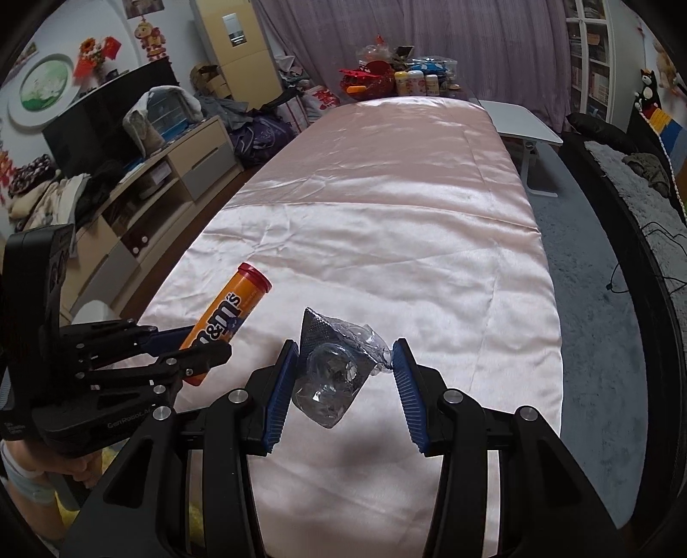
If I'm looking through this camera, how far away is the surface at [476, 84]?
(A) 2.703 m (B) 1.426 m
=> B
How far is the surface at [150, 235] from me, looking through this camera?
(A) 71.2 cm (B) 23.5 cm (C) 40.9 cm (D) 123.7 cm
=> D
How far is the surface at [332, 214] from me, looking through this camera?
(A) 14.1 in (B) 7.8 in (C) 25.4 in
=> A
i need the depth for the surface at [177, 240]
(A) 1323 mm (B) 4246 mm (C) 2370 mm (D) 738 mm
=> A
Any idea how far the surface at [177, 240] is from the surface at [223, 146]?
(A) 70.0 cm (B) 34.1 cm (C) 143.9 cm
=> A
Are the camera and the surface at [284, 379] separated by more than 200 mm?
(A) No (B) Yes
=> A
